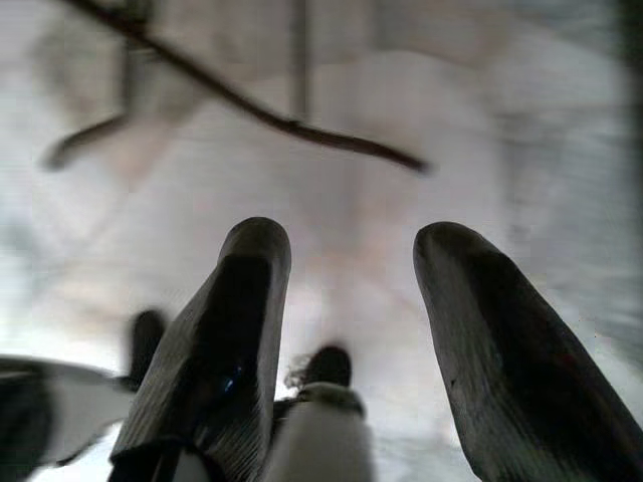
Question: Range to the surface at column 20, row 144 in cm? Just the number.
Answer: 76.4

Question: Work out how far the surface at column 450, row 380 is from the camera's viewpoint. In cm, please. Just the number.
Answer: 7.9

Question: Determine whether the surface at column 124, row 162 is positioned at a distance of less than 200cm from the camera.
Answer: Yes

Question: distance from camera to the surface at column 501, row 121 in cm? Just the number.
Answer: 81.5

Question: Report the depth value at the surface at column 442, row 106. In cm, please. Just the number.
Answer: 80.4

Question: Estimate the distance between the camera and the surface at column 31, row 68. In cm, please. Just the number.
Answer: 79.2

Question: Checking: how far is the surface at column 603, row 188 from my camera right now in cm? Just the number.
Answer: 80.2

